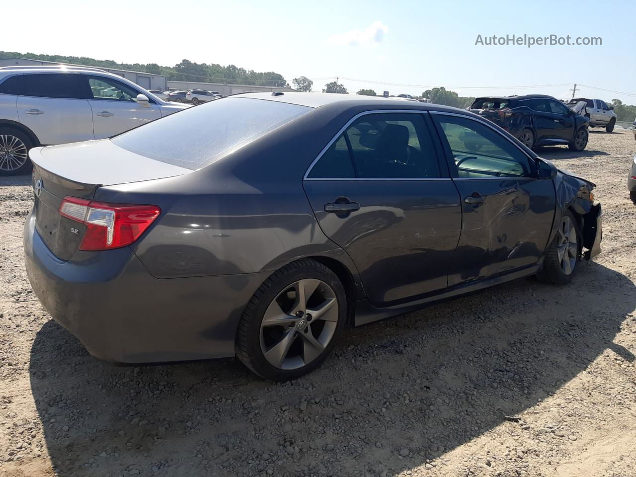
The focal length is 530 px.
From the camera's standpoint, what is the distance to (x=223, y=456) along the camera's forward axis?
253 centimetres

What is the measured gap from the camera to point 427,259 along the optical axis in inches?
139

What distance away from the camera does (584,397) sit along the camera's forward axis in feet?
10.5

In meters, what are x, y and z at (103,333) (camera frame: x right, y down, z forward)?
(-1.02, 0.45, 2.51)

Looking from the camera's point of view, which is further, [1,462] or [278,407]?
[278,407]

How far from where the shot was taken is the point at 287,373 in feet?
10.1

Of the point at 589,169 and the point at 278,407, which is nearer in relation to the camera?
the point at 278,407

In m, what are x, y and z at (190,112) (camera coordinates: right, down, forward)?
(-0.92, -0.90, 3.78)

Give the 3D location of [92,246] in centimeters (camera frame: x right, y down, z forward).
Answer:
(-106, 4, 248)

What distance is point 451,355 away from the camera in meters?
3.60

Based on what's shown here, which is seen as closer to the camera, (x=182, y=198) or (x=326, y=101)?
(x=182, y=198)

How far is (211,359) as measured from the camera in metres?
2.78

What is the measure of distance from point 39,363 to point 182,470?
1.31 metres

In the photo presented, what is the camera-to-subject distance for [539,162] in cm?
435

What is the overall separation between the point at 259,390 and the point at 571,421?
1.76 m

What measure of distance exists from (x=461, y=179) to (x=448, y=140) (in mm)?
299

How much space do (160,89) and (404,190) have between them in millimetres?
66957

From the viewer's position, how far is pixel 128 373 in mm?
3145

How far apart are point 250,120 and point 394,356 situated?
180 centimetres

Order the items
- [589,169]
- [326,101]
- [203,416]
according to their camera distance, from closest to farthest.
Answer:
[203,416], [326,101], [589,169]

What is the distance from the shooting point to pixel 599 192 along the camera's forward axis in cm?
956

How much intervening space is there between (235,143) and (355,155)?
2.44ft

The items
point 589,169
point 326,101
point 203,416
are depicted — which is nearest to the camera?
point 203,416
